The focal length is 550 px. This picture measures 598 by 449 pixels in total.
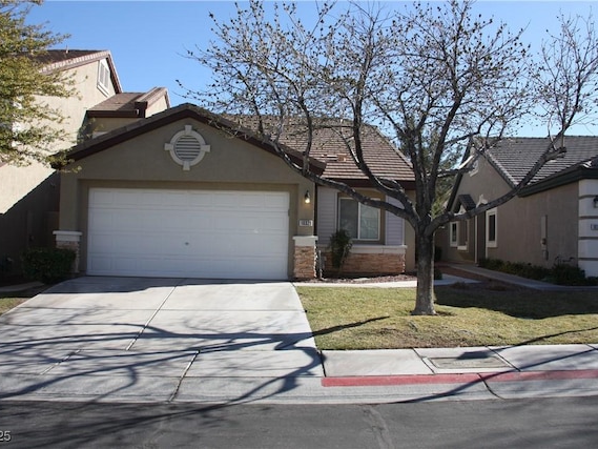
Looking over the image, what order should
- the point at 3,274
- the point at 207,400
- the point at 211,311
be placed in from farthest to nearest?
the point at 3,274
the point at 211,311
the point at 207,400

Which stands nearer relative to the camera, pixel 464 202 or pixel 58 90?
pixel 58 90

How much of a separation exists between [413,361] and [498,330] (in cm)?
220

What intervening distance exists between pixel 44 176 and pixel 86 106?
408 cm

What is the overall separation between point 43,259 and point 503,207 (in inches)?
623

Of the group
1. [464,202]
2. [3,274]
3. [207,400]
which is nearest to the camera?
[207,400]

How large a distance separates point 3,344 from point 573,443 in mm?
7683

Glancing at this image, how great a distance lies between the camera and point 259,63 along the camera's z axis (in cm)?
964

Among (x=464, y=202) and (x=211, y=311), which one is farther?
(x=464, y=202)

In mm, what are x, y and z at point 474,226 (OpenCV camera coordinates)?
(7574, 90, 23969)

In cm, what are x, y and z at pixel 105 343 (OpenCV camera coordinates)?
(-296, 181, 837)

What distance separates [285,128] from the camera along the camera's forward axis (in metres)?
10.9

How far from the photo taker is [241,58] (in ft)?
32.0

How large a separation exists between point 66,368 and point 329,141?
7.40m

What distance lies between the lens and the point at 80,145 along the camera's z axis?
14.1 m

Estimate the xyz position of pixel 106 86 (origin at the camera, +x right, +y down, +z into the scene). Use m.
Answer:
(-8.03, -5.75, 22.87)

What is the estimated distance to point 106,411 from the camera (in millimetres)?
5742

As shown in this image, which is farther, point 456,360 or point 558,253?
point 558,253

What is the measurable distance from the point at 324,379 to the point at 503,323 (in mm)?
4086

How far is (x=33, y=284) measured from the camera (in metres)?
13.6

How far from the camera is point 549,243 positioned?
16575 millimetres

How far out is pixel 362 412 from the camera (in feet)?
18.8

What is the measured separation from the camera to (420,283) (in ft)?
31.9
